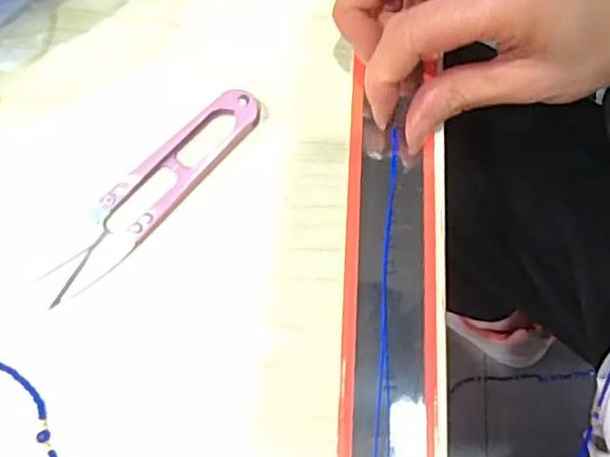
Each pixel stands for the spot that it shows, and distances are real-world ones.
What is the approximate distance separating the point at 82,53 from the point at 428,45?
151 mm

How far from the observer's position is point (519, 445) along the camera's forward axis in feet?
2.270

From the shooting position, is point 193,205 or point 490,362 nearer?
point 193,205

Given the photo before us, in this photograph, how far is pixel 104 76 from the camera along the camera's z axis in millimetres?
272

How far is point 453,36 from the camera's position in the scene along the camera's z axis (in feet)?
0.685

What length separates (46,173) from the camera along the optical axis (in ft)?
0.881

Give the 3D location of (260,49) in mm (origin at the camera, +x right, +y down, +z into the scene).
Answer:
(-19, -78, 272)

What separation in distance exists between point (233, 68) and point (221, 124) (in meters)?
0.025

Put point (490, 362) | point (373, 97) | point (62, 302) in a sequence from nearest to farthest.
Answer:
point (373, 97) < point (62, 302) < point (490, 362)

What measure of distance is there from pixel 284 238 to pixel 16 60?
0.135 m

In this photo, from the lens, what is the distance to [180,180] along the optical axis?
0.837ft

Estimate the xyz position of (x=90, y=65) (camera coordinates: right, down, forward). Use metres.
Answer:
(-0.088, -0.069, 0.274)

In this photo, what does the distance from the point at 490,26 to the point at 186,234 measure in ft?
0.453

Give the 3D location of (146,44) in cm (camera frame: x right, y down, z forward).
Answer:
(-6.6, -7.9, 27.4)

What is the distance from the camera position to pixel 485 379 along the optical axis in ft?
2.335

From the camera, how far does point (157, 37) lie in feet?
0.901

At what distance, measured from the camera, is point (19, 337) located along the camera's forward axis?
0.253 meters

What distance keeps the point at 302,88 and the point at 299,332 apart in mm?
98

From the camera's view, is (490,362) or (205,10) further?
(490,362)

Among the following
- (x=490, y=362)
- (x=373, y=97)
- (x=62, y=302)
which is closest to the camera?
(x=373, y=97)

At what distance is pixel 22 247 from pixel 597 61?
0.227 meters

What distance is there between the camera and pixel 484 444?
27.36 inches

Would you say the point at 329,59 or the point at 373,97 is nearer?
the point at 373,97
